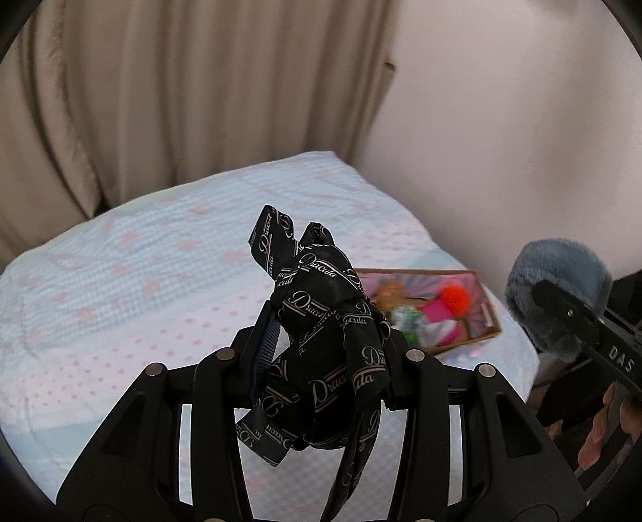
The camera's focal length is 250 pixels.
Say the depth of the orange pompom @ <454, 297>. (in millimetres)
~509 millimetres
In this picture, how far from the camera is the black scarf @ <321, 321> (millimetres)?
~98 millimetres
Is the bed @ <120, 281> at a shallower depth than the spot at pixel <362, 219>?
yes
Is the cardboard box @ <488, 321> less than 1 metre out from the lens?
yes
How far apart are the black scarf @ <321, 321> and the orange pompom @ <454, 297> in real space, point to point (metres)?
~0.519 metres
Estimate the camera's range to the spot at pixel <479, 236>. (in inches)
~27.6 inches
